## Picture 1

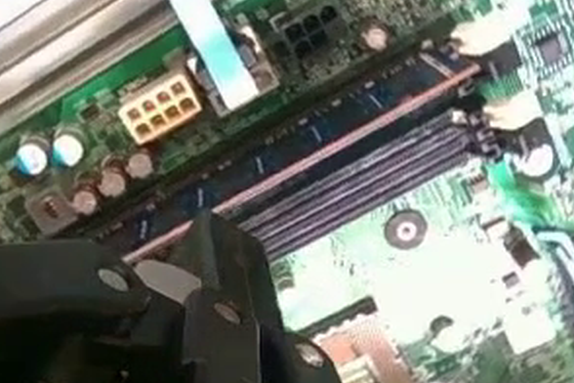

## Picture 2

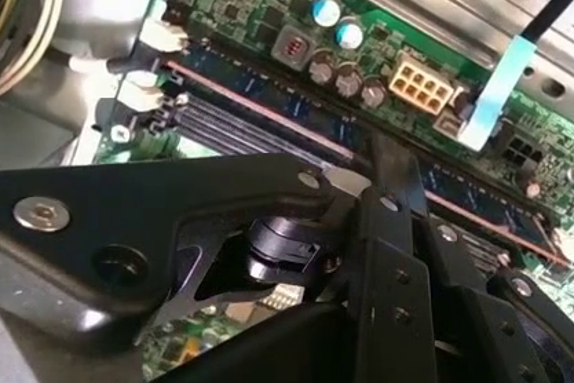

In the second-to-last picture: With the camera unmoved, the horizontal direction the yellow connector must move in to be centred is right.
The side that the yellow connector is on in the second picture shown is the right.
